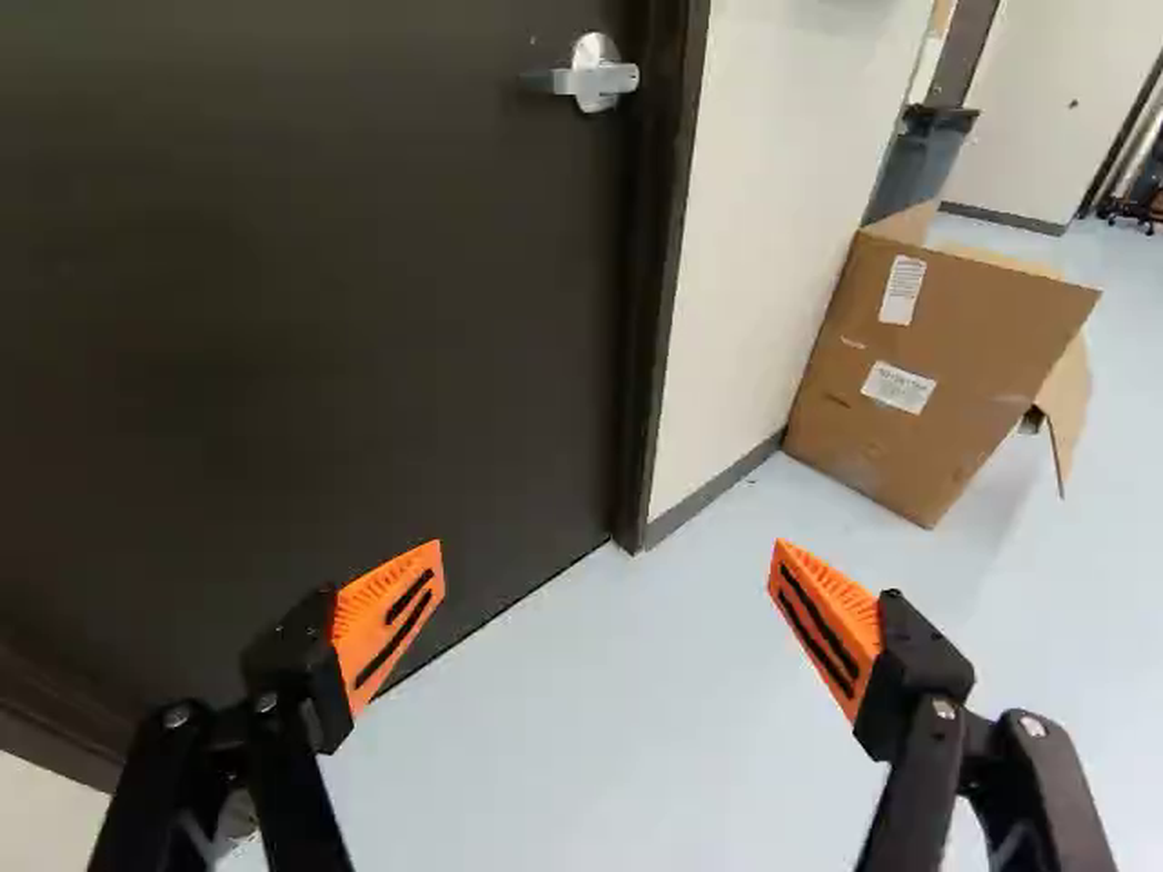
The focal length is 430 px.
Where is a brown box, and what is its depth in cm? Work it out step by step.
Location: (942, 344)
Endpoints: (903, 517), (998, 257)
Apparent span = sqrt((998 - 903)^2 + (517 - 257)^2) = 277 px
Real span ≈ 69.6 cm
Depth = focal length * real span / apparent span = 430 * 69.6 / 277 = 108.0 cm
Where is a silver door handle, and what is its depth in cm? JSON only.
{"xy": [595, 77], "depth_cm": 47.5}
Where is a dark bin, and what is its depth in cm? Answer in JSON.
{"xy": [931, 131], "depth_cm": 216.5}
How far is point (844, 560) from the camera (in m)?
1.116
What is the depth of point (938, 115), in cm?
217.5
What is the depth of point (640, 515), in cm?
103.2
